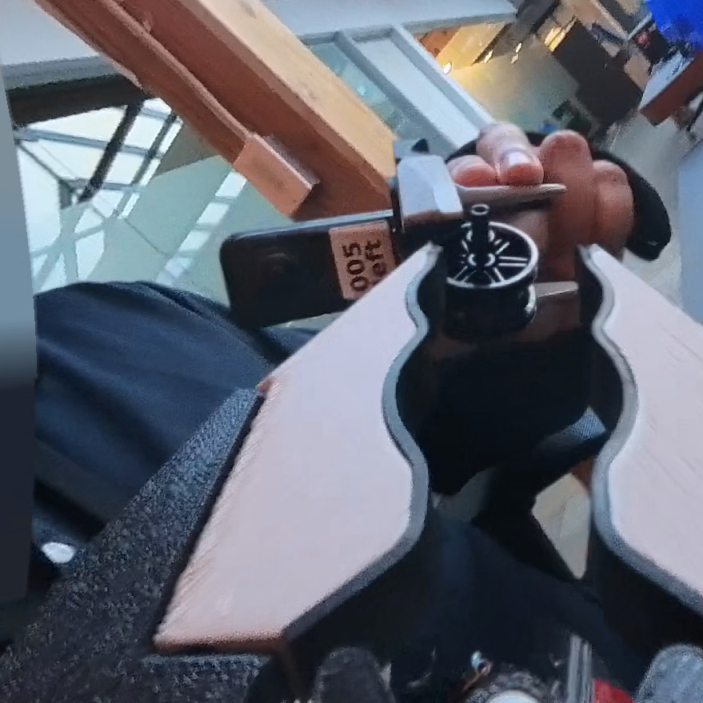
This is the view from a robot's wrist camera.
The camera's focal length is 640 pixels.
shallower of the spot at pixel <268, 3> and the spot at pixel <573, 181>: the spot at pixel <573, 181>
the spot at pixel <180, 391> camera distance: 39.1 cm
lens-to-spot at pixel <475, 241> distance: 16.6 cm
